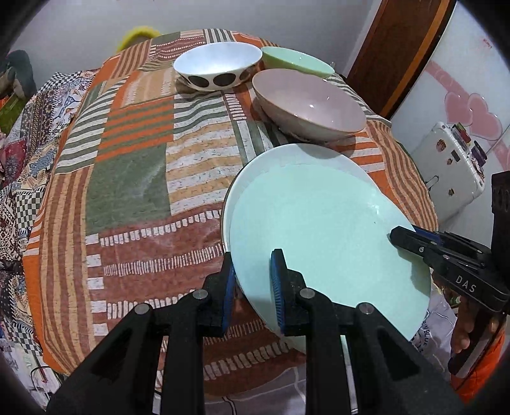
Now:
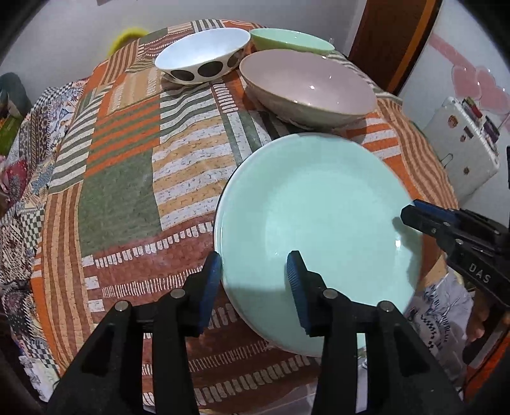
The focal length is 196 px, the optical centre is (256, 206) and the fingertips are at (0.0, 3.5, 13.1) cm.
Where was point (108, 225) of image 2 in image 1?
[118, 207]
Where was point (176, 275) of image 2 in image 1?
[181, 255]
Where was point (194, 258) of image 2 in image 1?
[200, 241]
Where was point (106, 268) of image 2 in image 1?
[111, 247]
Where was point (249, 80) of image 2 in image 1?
[259, 93]
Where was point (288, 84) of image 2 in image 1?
[292, 101]
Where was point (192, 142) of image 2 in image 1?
[204, 141]
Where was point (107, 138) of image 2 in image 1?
[121, 129]
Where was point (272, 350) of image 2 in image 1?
[265, 329]
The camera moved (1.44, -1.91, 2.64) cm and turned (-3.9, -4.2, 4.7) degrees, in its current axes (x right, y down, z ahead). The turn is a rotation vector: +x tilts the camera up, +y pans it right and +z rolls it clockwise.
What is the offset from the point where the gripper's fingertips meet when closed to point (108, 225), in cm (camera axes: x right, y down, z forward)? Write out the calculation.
In image 1: (118, 207)
Lens distortion: too large to triangulate
Depth ≈ 15.8 cm
Right of the camera ≈ -15.0 cm
Down from the camera ≈ 2.0 cm
From the fingertips = (right, down, depth) − fingertips = (-15.0, 2.0, 15.8) − (0.0, 3.5, 13.1) = (-15.0, -1.5, 2.7) cm
Between the fingers? no
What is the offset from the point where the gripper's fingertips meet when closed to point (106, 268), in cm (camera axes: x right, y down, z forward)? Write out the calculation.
In image 1: (111, 247)
Lens distortion: too large to triangulate
Depth ≈ 14.4 cm
Right of the camera ≈ -14.6 cm
Down from the camera ≈ 6.1 cm
From the fingertips = (right, down, depth) − fingertips = (-14.6, 6.1, 14.4) − (0.0, 3.5, 13.1) = (-14.6, 2.6, 1.3) cm
Between the fingers? no
